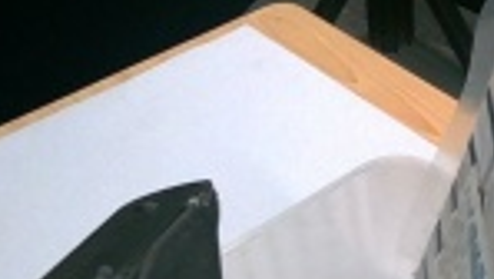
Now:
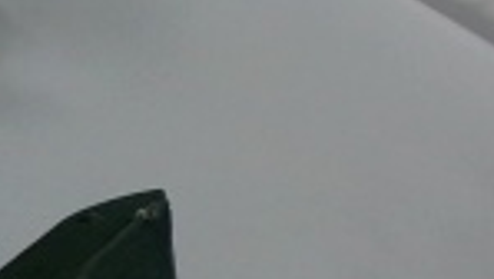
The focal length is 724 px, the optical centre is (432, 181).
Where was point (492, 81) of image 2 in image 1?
out of view
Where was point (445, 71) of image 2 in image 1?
out of view
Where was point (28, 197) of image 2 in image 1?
out of view
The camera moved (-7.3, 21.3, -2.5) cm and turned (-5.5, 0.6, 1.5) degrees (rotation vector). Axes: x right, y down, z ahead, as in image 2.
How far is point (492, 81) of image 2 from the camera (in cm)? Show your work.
Same point in image 1: out of view, so can't triangulate
Estimated depth ≈ 30.9 cm
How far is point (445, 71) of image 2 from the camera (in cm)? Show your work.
Same point in image 1: out of view, so can't triangulate
Estimated depth ≈ 31.4 cm
